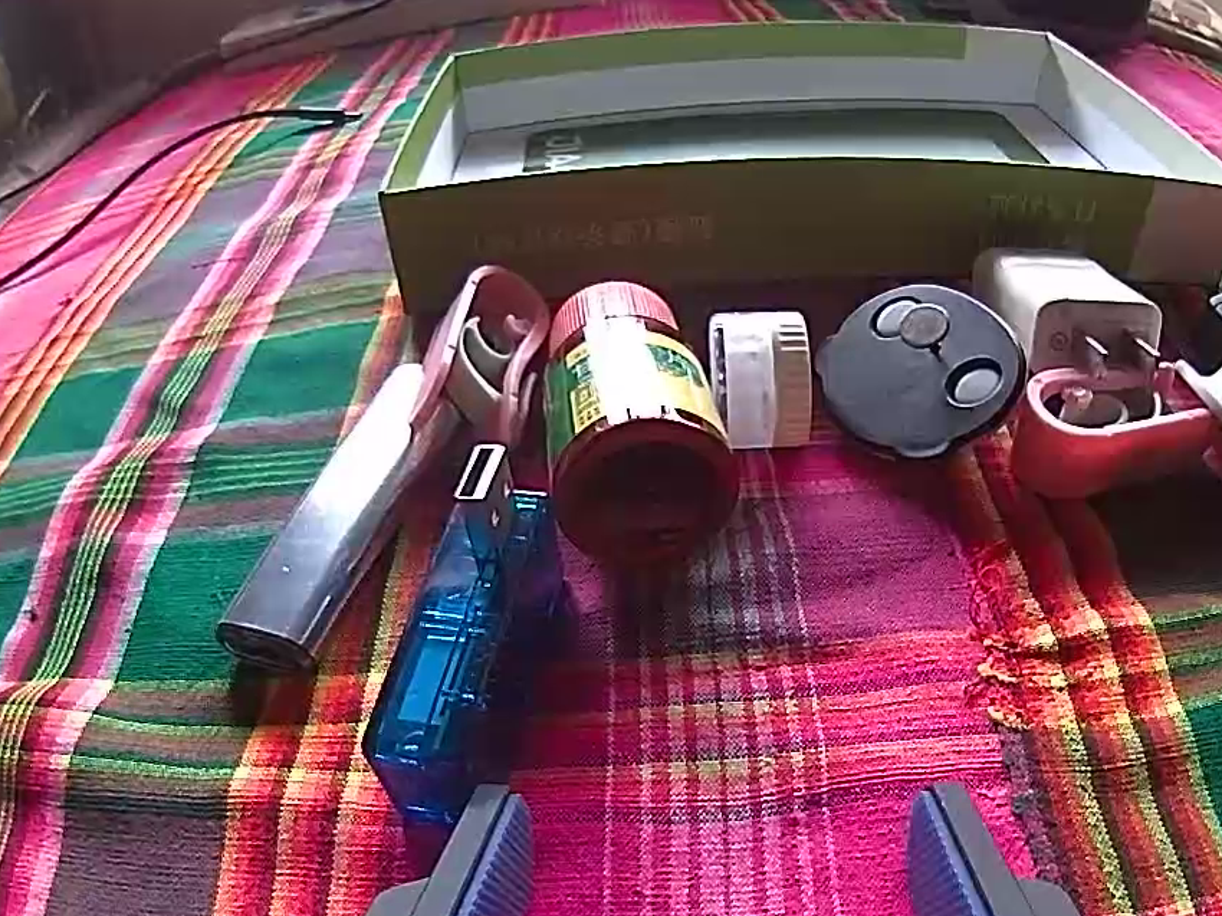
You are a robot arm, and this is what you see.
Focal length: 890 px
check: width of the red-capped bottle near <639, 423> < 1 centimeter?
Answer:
nope
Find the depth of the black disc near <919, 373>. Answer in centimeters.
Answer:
17.5 centimeters
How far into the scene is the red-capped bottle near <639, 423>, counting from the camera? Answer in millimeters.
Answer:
139 millimeters
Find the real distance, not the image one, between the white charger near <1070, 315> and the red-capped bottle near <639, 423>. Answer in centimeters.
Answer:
10.1 centimeters
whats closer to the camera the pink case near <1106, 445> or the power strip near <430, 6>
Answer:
the pink case
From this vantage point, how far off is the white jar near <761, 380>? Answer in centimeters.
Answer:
16.4 centimeters
